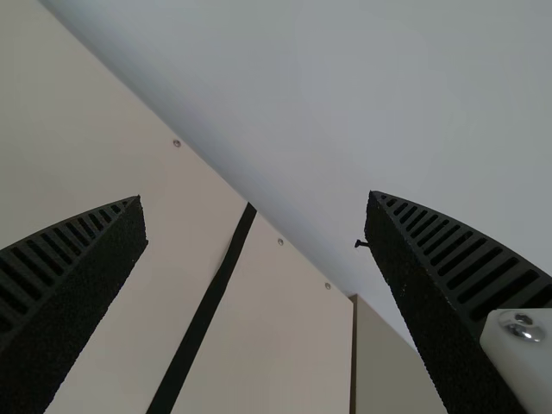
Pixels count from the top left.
How far off is pixel (453, 266) from whoever took this picture?
Answer: 82 mm
How far into the scene is pixel (80, 102), counting from the camera?
Answer: 463 mm
Pixel (73, 85) closer than pixel (510, 171)? Write 1 for yes and 0 for no.
Answer: 1
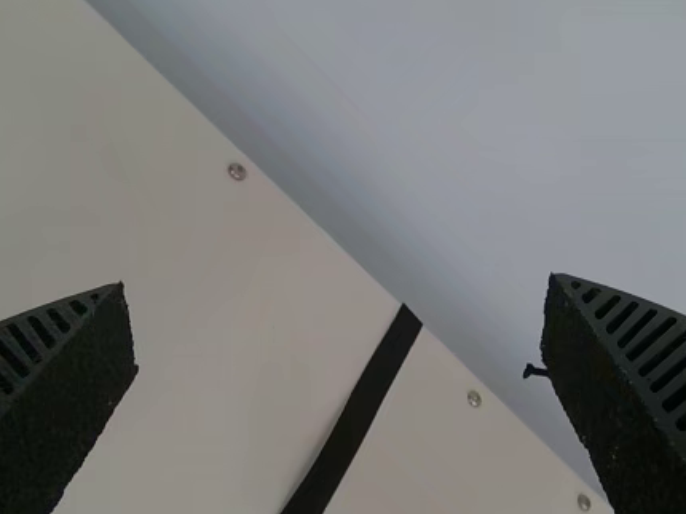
How far off is pixel (286, 372) from whoever took this picture?
Answer: 417 mm
How far into the scene is pixel (259, 93), counting from the camera?
Answer: 490 mm
Pixel (576, 478) closer than pixel (238, 430)? Write 1 for yes and 0 for no.
Answer: 0
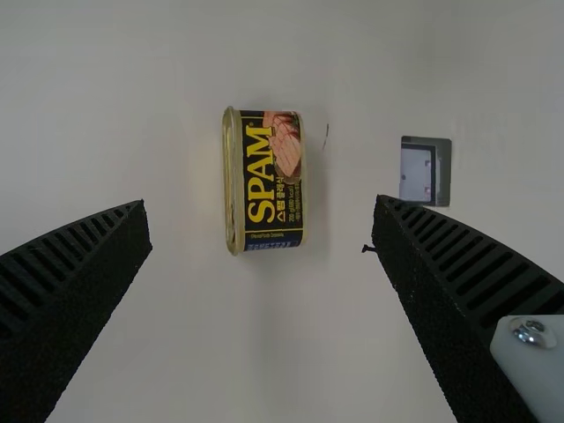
How far off is pixel (380, 20) from whoever took this picture?
Answer: 298 mm
How far into the scene is pixel (182, 208), counting from the camera?
Answer: 269 mm
Pixel (184, 288) closer than pixel (293, 137)? Write 1 for yes and 0 for no.
Answer: 0
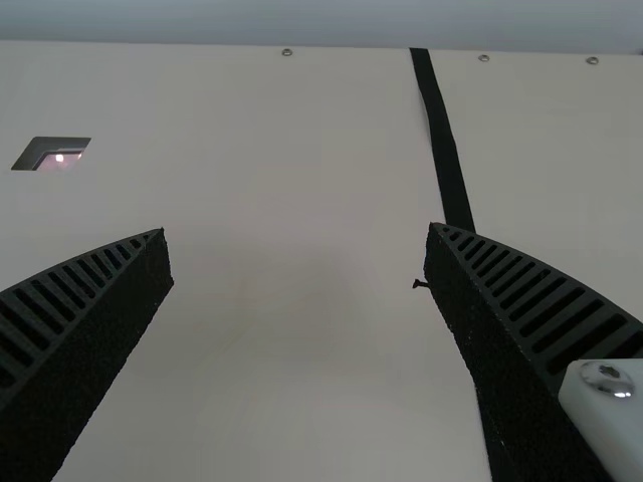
How far off is pixel (310, 385) from whoever took this picture?
Answer: 266 mm
How far into the scene is pixel (458, 18), counting from the camera?
Answer: 526 mm
Pixel (307, 45) closer than pixel (361, 80)? Write 1 for yes and 0 for no.
Answer: 0
